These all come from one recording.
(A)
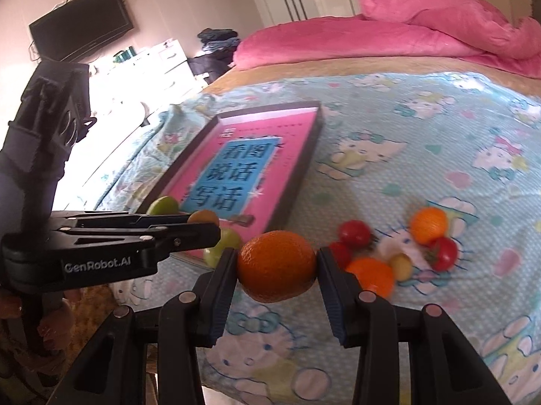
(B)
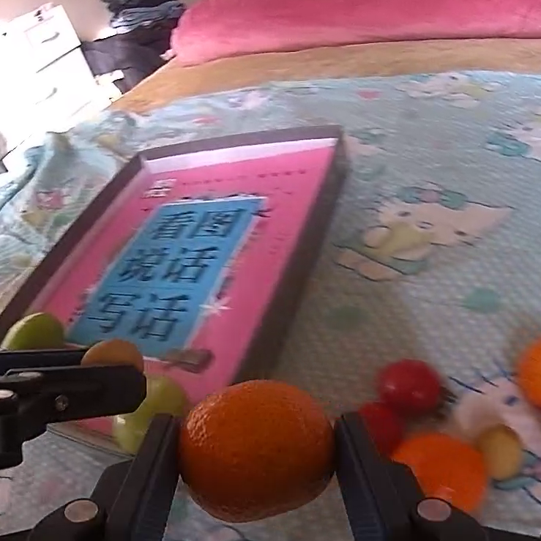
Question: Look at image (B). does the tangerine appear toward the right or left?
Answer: right

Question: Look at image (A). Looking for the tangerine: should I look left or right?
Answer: right

